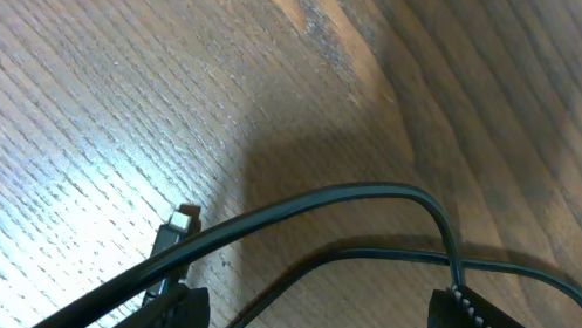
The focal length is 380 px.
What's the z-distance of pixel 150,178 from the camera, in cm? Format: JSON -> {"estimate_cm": 13.0}
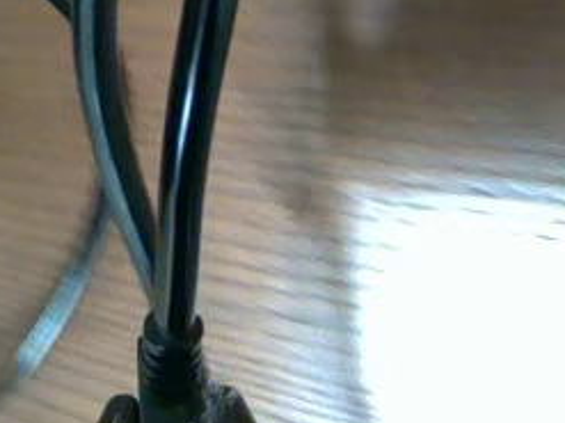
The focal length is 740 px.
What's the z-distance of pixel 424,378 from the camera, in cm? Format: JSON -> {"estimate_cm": 14.2}
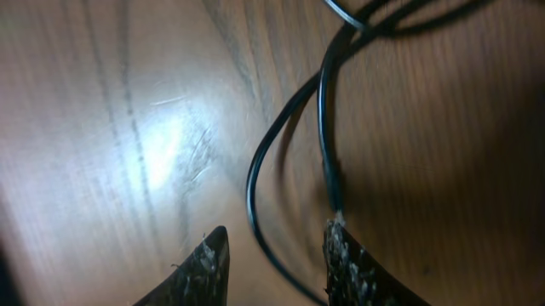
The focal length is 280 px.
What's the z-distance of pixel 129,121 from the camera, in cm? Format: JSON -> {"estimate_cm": 15.8}
